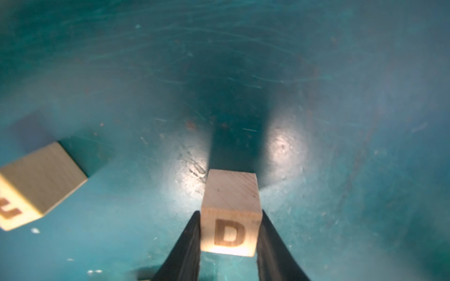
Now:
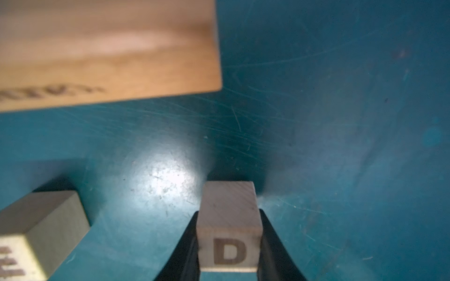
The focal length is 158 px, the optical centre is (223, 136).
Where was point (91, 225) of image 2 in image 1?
[88, 176]
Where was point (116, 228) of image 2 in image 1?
[107, 171]
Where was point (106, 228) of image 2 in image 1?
[99, 174]
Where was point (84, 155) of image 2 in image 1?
[44, 99]
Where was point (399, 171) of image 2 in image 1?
out of view
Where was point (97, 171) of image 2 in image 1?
[62, 113]
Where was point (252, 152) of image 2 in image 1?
[196, 19]
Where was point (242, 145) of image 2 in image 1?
[180, 15]
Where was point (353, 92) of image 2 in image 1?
out of view
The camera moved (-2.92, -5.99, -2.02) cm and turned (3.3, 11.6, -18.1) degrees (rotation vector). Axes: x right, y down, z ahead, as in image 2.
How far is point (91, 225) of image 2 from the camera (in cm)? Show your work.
Same point in image 1: (88, 176)
Lens distortion: small, but non-square pixels can throw off triangulation
Depth by eye ≈ 10.7 cm
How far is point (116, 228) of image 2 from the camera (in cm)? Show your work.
Same point in image 1: (107, 171)
Lens distortion: small, but non-square pixels can throw off triangulation
Depth by eye ≈ 10.8 cm
